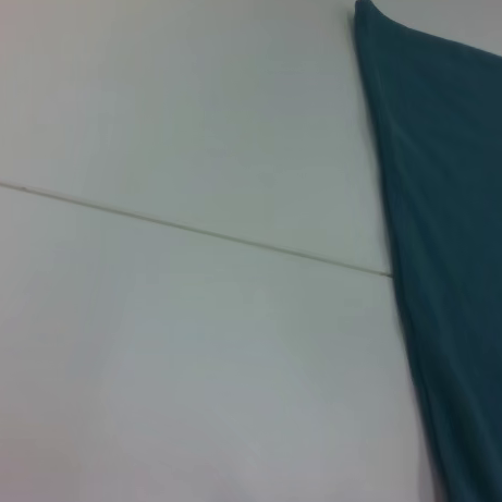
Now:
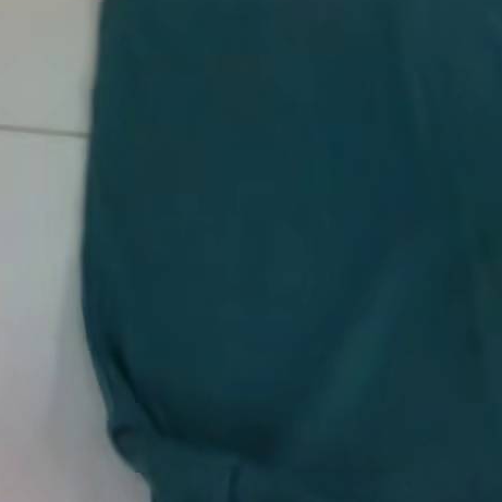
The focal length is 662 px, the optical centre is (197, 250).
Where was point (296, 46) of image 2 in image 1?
out of view
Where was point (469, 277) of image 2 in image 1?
out of view
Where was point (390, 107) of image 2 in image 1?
out of view
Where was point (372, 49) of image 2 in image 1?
out of view
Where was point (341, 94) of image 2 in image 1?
out of view
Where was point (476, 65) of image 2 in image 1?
out of view
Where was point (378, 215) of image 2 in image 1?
out of view
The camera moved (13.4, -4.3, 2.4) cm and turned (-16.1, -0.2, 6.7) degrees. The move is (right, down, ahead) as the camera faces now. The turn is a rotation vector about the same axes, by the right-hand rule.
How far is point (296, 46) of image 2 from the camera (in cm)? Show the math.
Same point in image 1: out of view, so can't triangulate
Depth ≈ 35.9 cm
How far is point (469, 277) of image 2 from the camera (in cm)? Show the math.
Same point in image 1: out of view, so can't triangulate
Depth ≈ 31.1 cm
